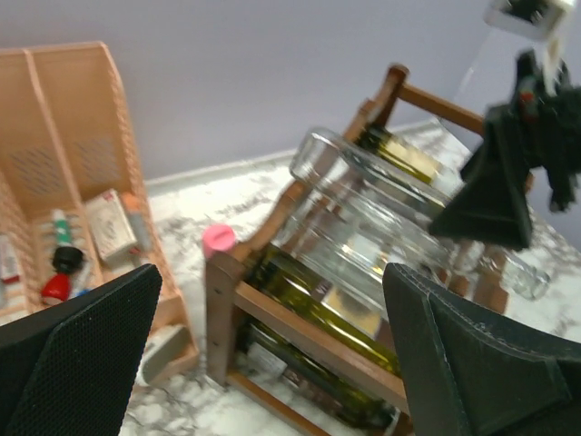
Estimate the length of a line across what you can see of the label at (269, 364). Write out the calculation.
Physical span ≈ 4.9 cm
Endpoints: (249, 350), (282, 373)
Apparent span = √((282 − 249)² + (373 − 350)²) = 40 px
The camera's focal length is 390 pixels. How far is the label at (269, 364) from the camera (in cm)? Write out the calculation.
Depth = focal length × physical span ÷ apparent span = 390 × 4.9 ÷ 40 = 47.8 cm
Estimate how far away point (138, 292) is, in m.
0.126
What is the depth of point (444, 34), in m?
0.782
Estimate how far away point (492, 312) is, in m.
0.096
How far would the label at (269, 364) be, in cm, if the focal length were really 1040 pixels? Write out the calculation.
Depth = focal length × physical span ÷ apparent span = 1040 × 4.9 ÷ 40 = 127.4 cm
